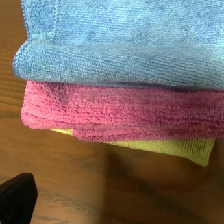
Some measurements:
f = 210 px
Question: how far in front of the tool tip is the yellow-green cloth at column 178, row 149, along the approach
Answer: It's 6.3 centimetres.

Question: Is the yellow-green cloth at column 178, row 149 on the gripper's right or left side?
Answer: Easy: right.

